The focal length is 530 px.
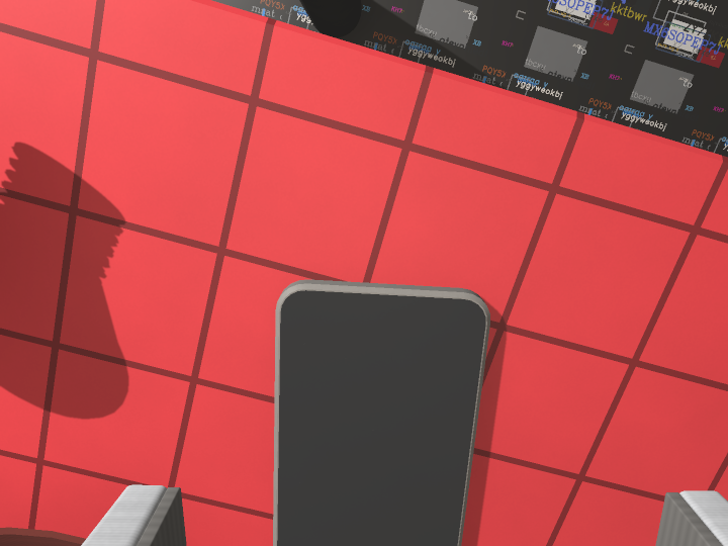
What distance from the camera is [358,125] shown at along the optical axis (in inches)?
6.94

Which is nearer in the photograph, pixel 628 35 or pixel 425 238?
pixel 425 238

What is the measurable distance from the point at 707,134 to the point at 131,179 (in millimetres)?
1065

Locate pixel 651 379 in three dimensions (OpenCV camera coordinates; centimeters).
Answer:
(10.9, 4.0, 20.1)

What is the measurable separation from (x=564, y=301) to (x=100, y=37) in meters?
0.180

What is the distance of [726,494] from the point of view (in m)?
0.215

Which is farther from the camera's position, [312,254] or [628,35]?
[628,35]

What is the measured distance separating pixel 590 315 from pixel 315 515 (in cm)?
13.0

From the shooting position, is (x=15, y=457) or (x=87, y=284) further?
(x=15, y=457)

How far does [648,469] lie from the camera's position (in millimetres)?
212

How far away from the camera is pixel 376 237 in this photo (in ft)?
0.612

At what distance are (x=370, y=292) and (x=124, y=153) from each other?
9.5cm

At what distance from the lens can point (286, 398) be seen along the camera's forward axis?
0.640ft

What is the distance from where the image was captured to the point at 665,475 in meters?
0.213

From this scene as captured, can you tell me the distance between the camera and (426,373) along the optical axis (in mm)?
192

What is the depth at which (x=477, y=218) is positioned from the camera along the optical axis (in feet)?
0.606

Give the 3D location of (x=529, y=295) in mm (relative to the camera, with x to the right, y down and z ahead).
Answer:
(60, 8, 192)
